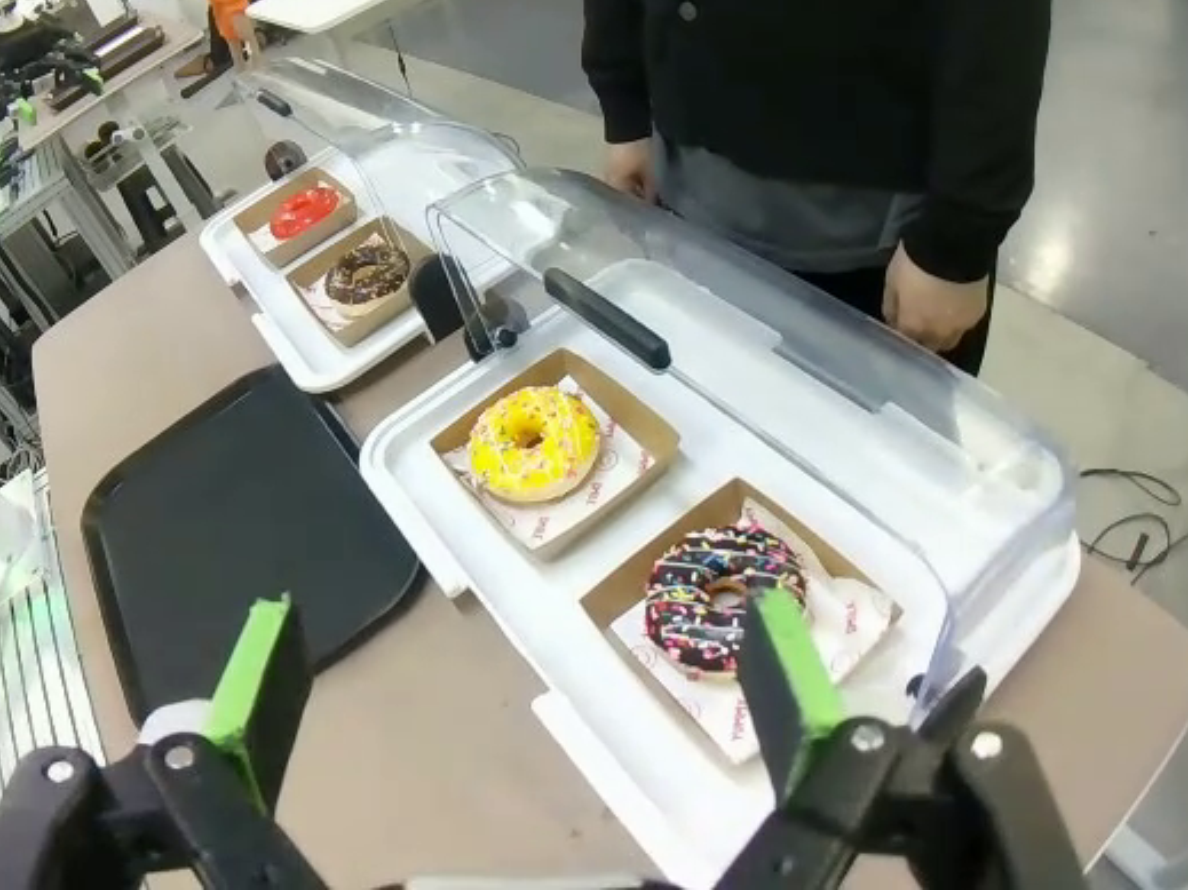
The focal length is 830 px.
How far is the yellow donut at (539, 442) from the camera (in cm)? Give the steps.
Physical size ≈ 9.1 cm
Edges: (470, 445), (598, 445)
Size in pixels = 598 - 470 = 128 px
Distance = focal length * physical size / size in pixels = 830 * 9.1 / 128 = 59.0 cm
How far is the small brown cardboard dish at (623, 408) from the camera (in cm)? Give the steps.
Physical size ≈ 13.1 cm
Edges: (483, 509), (627, 391)
Size in pixels = sqrt((627 - 483)^2 + (509 - 391)^2) = 186 px
Distance = focal length * physical size / size in pixels = 830 * 13.1 / 186 = 58.5 cm
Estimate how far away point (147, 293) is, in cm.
101.5
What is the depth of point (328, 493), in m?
0.65
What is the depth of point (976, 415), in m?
0.32
